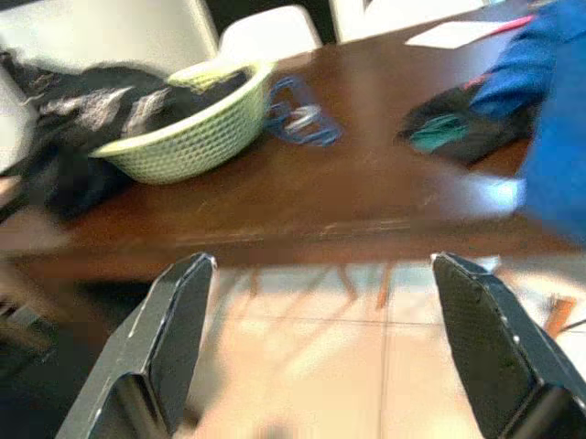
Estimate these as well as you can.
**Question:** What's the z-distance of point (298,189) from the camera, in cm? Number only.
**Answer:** 40.0

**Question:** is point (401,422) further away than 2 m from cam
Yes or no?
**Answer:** No

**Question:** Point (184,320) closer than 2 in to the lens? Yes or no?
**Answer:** No

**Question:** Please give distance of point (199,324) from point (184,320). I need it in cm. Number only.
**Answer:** 1.1

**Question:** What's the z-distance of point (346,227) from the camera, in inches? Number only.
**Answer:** 13.2

